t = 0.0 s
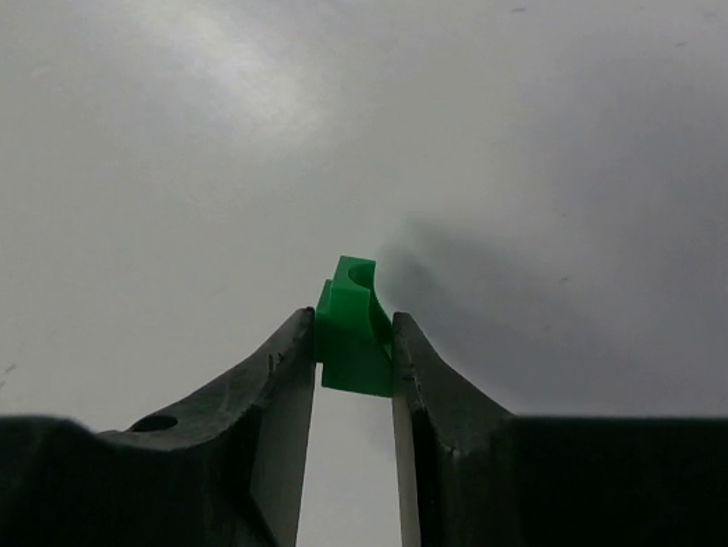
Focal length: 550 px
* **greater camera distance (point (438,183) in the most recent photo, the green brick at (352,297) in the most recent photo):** Point (438,183) in the most recent photo.
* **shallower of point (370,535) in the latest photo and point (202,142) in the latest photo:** Point (202,142) in the latest photo.
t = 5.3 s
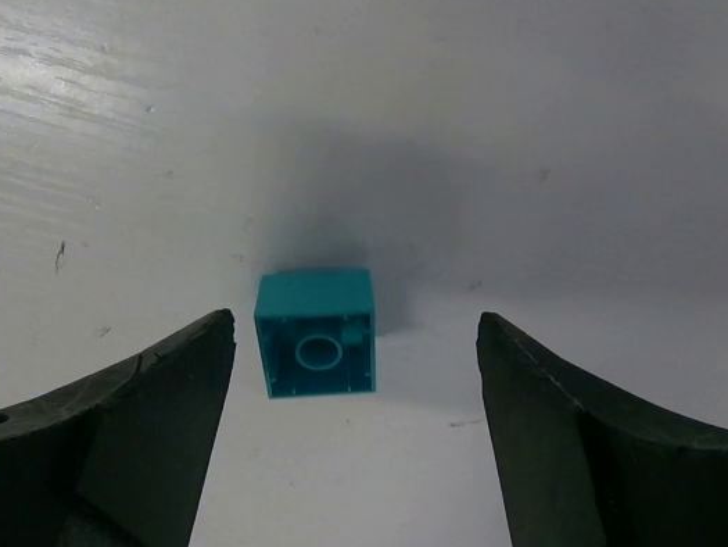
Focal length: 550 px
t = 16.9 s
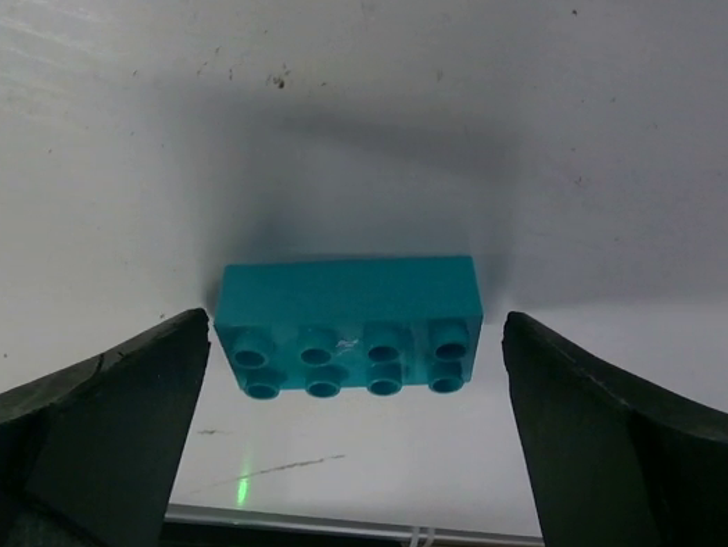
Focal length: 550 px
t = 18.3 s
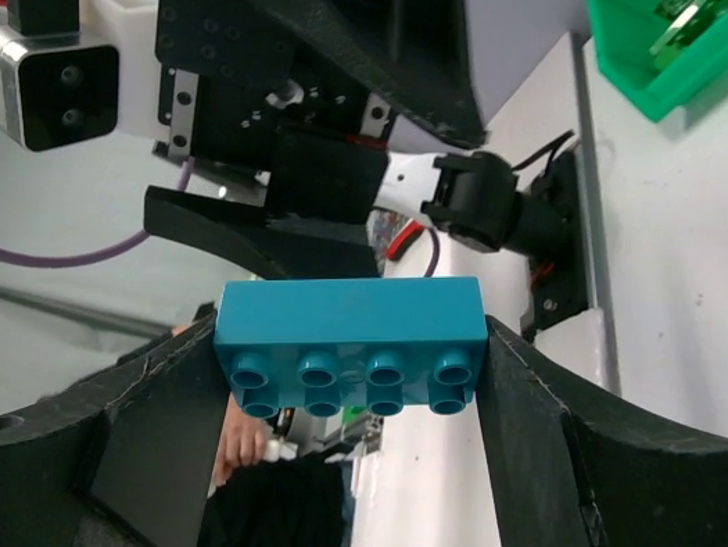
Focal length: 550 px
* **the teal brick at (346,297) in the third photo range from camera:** 13.3 centimetres.
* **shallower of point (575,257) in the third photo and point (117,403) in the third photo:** Point (117,403) in the third photo.
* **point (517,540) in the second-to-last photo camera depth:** 34.2 centimetres.
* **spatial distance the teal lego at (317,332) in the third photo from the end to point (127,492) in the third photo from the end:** 6.9 centimetres.
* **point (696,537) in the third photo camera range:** 6.1 centimetres.
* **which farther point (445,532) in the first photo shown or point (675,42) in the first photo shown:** Point (675,42) in the first photo shown.
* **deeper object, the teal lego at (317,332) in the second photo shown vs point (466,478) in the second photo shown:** Point (466,478) in the second photo shown.
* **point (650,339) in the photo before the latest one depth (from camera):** 17.2 centimetres.
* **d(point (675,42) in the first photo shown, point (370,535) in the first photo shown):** 19.9 centimetres.
